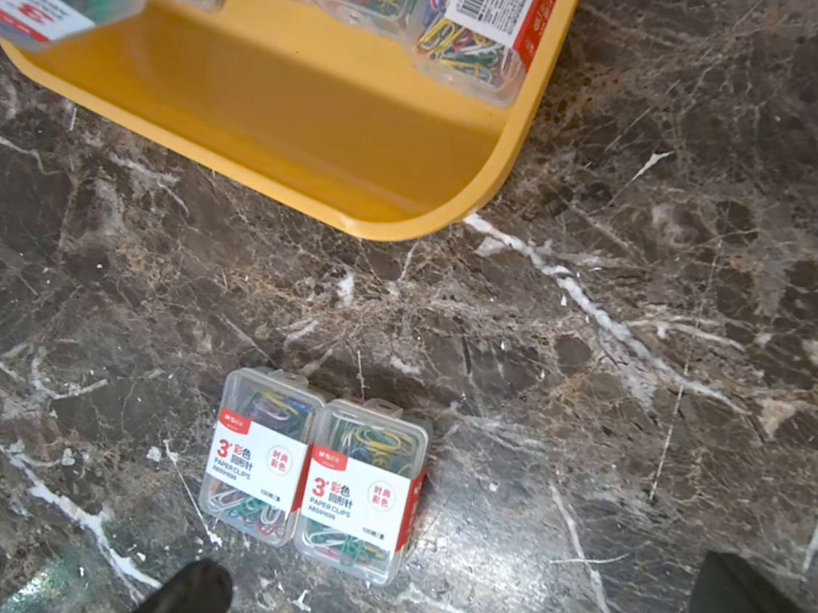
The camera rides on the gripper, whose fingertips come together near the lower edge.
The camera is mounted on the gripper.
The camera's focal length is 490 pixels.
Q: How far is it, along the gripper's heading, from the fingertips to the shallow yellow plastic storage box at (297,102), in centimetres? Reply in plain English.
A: Along where the gripper points, the separation between its tips and the shallow yellow plastic storage box at (297,102) is 19.6 centimetres.
